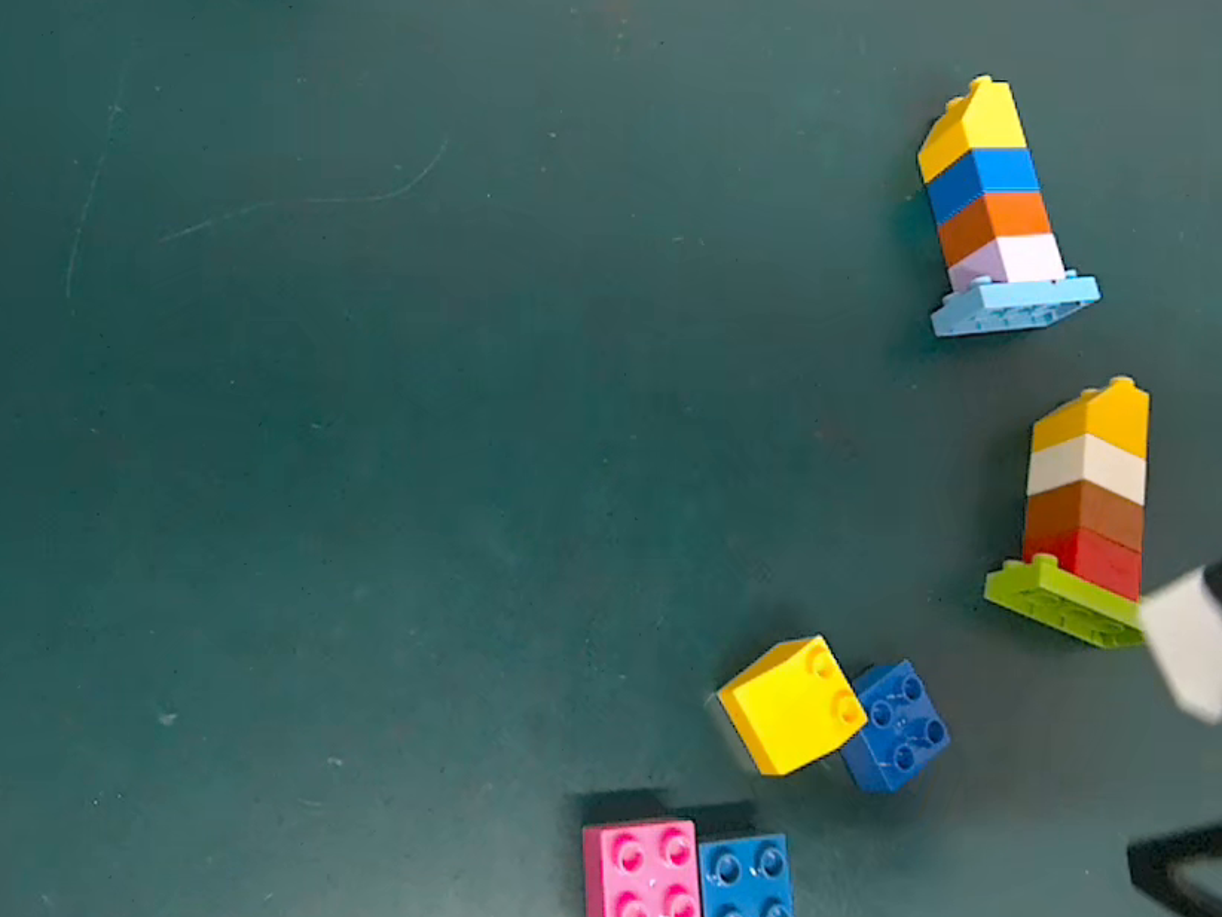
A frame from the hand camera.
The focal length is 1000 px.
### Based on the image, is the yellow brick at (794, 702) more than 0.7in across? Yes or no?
yes

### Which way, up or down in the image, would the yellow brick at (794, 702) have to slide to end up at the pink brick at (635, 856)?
down

